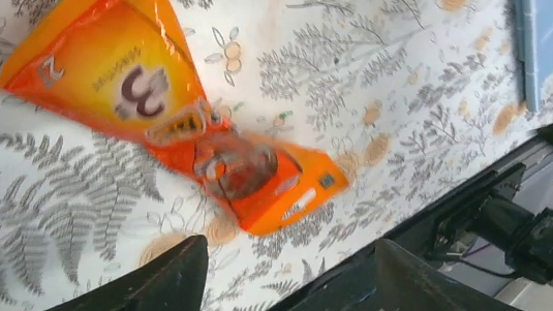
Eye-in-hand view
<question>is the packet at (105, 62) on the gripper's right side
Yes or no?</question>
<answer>no</answer>
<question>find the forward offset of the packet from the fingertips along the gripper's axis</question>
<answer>4.9 cm</answer>
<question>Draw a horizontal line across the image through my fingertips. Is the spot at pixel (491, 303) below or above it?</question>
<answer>below</answer>
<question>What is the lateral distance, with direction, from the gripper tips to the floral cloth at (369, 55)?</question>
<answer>5.3 cm to the right</answer>
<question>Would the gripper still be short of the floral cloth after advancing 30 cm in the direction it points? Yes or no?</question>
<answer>no</answer>
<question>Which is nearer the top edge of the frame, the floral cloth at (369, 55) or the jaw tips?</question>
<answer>the floral cloth at (369, 55)</answer>
